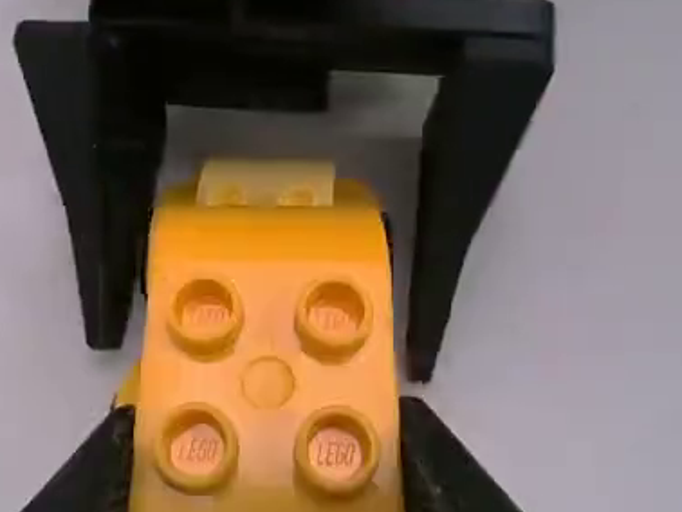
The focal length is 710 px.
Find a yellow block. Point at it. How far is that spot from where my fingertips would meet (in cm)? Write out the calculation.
Where the fingertips would meet: at (268, 440), depth ≈ 9.5 cm
Yellow block: at (267, 475), depth ≈ 8.1 cm
Forward = object depth - fingertip depth = 8.1 - 9.5 = -1.4 cm
Right of the fingertips ≈ 0.0 cm
Down from the fingertips ≈ -0.1 cm
Distance = √(forward² + right² + down²) = √((-1.4)² + 0.0² + (-0.1)²) = 1.4 cm
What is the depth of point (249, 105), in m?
0.216
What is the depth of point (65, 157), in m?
0.163
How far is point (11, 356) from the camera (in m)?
0.188
